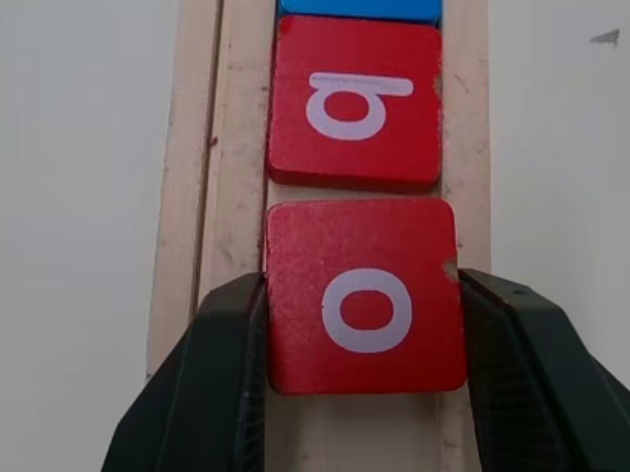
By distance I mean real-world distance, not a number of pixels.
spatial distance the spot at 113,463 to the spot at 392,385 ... 44 mm
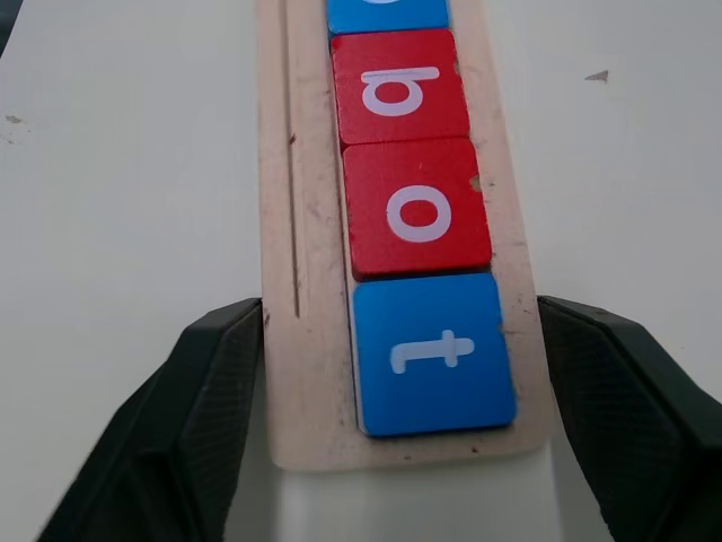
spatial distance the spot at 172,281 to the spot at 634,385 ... 101 mm
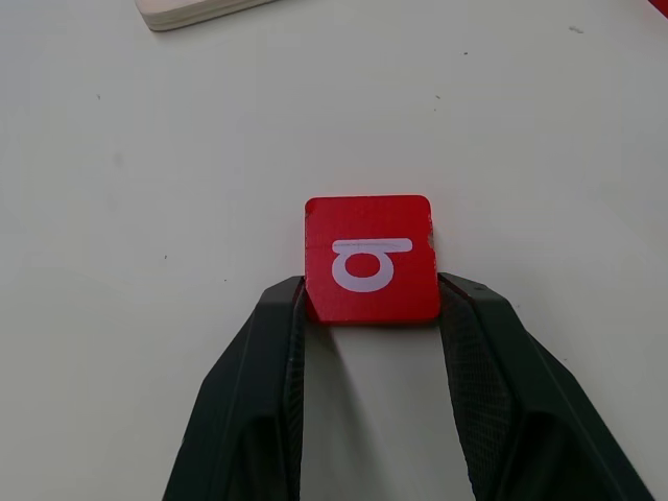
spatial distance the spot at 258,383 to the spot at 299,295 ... 29 mm
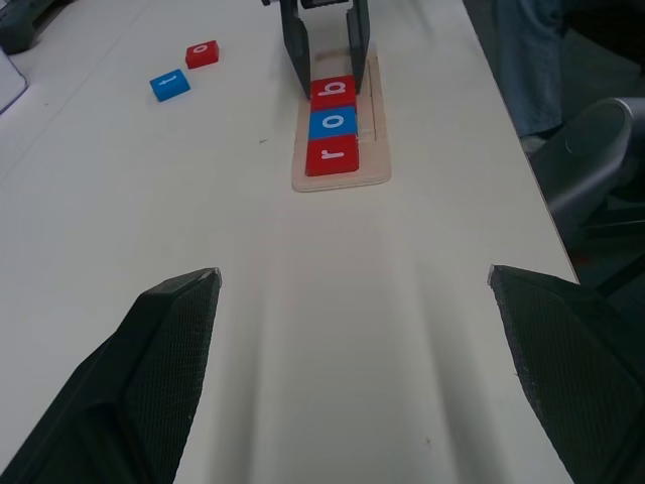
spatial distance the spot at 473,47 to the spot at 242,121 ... 209 mm
